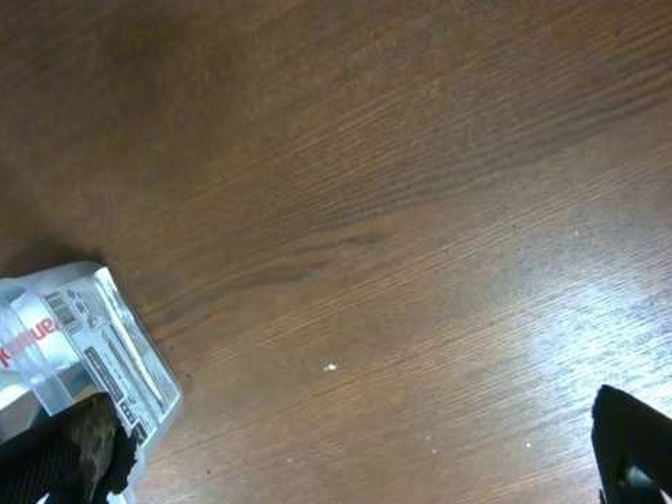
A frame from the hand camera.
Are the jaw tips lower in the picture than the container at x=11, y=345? Yes
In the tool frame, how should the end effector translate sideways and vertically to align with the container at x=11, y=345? Left: 135 millimetres; down: 42 millimetres
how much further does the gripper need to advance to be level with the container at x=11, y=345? 81 millimetres
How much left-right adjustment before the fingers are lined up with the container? Left: 135 millimetres
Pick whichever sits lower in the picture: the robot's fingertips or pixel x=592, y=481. Pixel x=592, y=481
